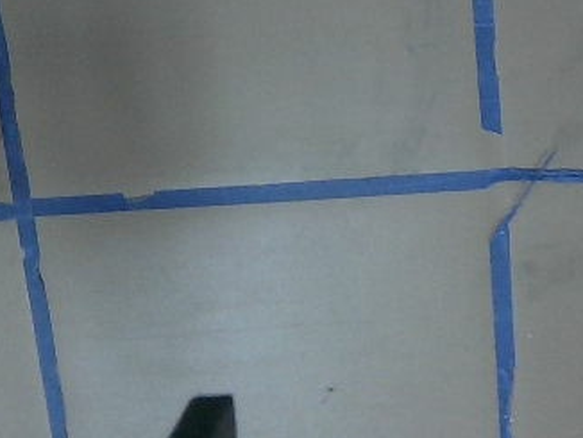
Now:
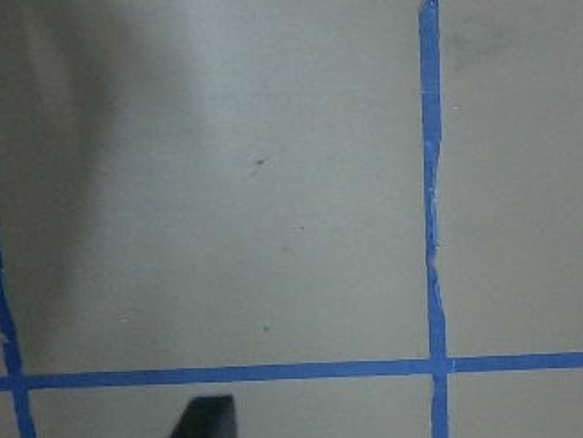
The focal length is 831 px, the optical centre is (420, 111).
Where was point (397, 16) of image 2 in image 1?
[468, 245]
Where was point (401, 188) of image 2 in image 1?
[475, 416]
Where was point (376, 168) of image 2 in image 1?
[449, 396]
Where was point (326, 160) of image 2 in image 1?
[397, 387]
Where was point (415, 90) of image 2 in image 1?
[488, 317]
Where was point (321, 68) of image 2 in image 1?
[391, 297]
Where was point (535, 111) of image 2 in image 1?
out of view
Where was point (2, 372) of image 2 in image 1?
out of view
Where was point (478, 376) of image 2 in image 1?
out of view
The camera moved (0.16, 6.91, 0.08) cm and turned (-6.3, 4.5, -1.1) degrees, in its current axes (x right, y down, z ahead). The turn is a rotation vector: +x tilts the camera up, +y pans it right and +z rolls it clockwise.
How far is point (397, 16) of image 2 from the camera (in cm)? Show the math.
In image 1: (468, 245)
Lens distortion: small
With the camera's turn undone = (468, 245) rotated by (6.3, -4.5, 1.1) degrees = (401, 153)
Shift in y = 153 - 16 = 137 px
Pixels from centre = 153 - 111 = 42 px
Depth = (focal length * move down - pixels from centre * move ahead) / shift = (831 * 6.91 - 42 * 0.08) / 137 = (5742.21 - 3.36) / 137 = 5738.85 / 137 = 41.9 cm
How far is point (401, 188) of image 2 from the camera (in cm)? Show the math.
In image 1: (475, 416)
Lens distortion: small
With the camera's turn undone = (475, 416) rotated by (6.3, -4.5, 1.1) degrees = (404, 316)
Shift in y = 316 - 188 = 128 px
Pixels from centre = 316 - 111 = 205 px
Depth = (focal length * move down - pixels from centre * move ahead) / shift = (831 * 6.91 - 205 * 0.08) / 128 = (5742.21 - 16.4) / 128 = 5725.81 / 128 = 44.7 cm
